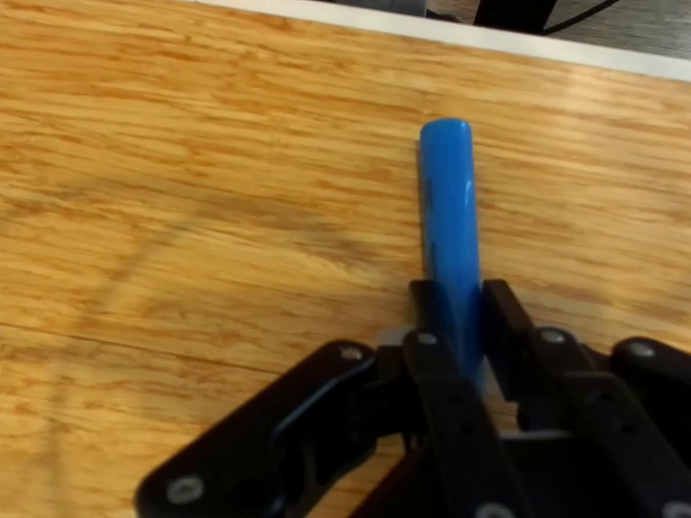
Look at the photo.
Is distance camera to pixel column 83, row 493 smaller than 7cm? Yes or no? No.
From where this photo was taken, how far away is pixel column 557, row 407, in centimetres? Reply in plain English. It's 10.5cm away.
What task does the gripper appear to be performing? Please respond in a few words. Grasping a slender object
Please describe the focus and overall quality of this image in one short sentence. The image is somewhat soft and blurry, although the main forms remain clearly distinguishable.
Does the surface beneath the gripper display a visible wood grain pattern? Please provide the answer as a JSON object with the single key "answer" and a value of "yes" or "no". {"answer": "yes"}
